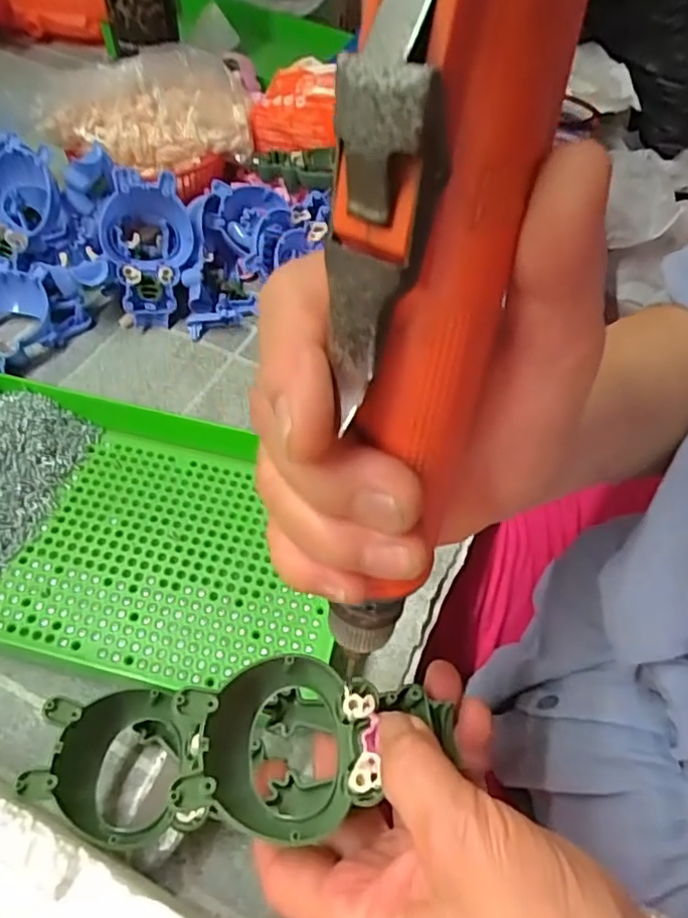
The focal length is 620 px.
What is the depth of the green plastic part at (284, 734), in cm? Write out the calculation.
Opposite edges: (195, 755), (457, 755)
Real span ~ 9.8 cm
Apparent span = 457 - 195 = 262 px
Depth = focal length * real span / apparent span = 620 * 9.8 / 262 = 23.2 cm
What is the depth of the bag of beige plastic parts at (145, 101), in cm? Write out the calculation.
Opposite edges: (41, 133), (250, 95)
Real span ~ 17.1 cm
Apparent span = sqrt((250 - 41)**2 + (133 - 95)**2) = 212 px
Depth = focal length * real span / apparent span = 620 * 17.1 / 212 = 50.0 cm
